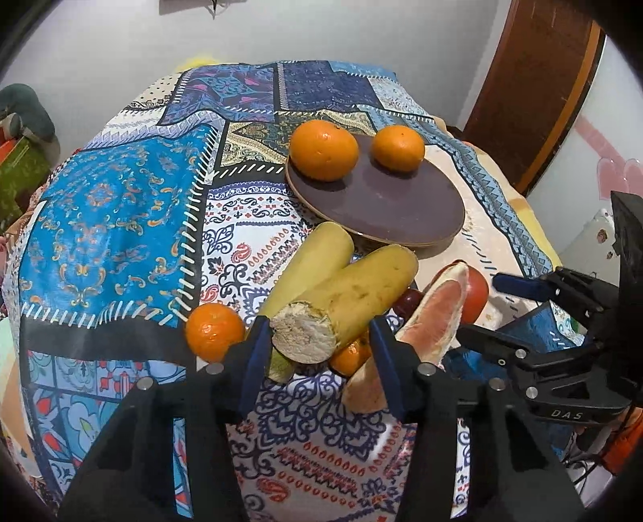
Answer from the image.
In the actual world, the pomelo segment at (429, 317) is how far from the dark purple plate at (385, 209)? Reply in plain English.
It's about 5.2 inches.

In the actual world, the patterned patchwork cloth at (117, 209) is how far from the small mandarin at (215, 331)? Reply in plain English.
It's about 6.3 inches.

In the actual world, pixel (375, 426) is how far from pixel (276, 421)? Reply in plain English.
It's about 2.3 inches.

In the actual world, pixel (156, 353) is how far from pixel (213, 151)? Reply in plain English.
It's about 9.0 inches.

